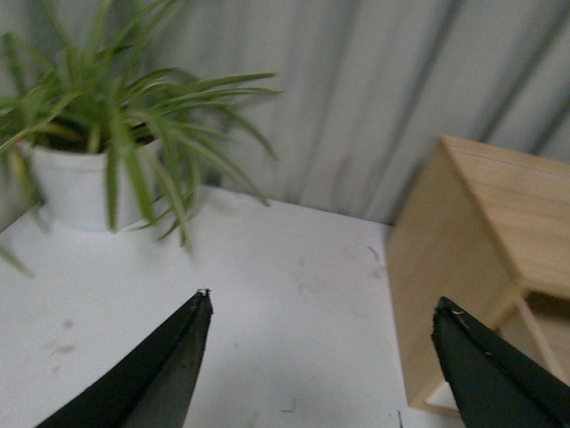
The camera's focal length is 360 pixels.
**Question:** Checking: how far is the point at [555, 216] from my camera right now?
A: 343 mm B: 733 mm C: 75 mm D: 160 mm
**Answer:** A

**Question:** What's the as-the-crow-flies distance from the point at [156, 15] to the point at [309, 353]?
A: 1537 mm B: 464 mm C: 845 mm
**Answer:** B

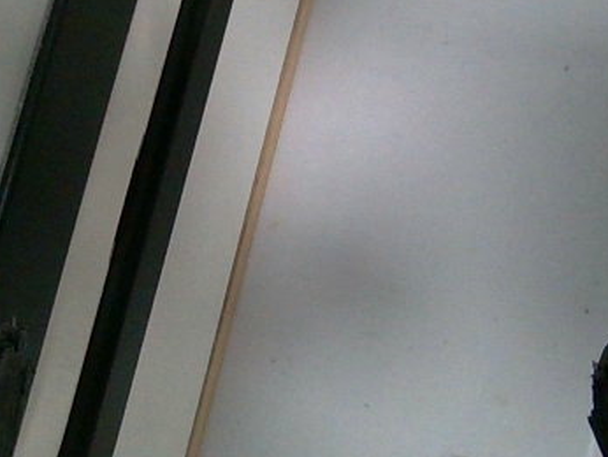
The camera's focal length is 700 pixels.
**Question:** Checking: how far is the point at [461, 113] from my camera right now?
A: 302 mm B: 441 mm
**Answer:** A

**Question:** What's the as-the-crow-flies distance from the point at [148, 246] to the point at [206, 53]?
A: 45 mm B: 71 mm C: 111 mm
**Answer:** A

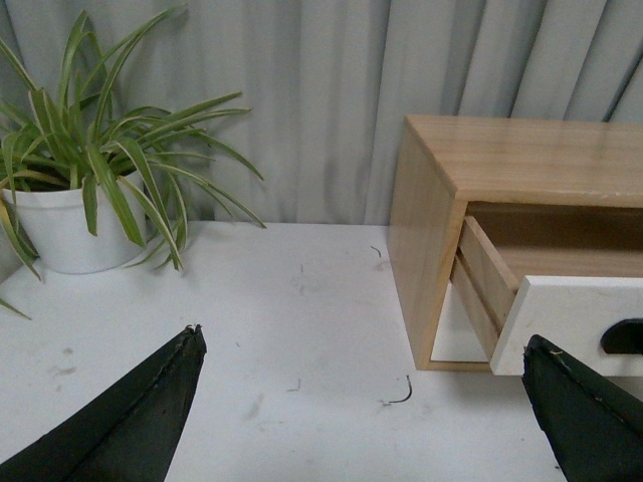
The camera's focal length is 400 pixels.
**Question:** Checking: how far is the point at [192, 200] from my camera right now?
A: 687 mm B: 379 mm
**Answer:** A

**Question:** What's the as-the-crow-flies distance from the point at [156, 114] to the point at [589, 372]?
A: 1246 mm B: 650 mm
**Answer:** B

